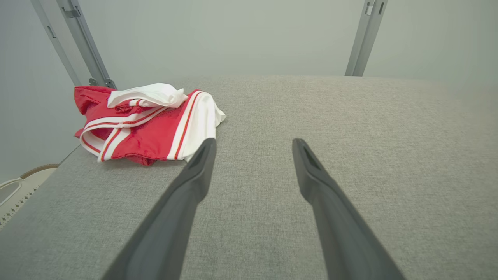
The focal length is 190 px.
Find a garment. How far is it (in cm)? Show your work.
Position in the image: (144, 134)
Opposite edges: (85, 124), (215, 129)
Apparent size = √((215 - 85)² + (129 - 124)²) = 130 px
True size ≈ 16.6 cm
Distance from the camera = focal length × true size / apparent size = 190 × 16.6 / 130 = 24.3 cm
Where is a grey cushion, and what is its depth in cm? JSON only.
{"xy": [400, 135], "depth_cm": 24.9}
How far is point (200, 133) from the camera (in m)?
0.239
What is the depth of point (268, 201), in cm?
18.8
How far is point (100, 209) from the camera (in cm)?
18.8
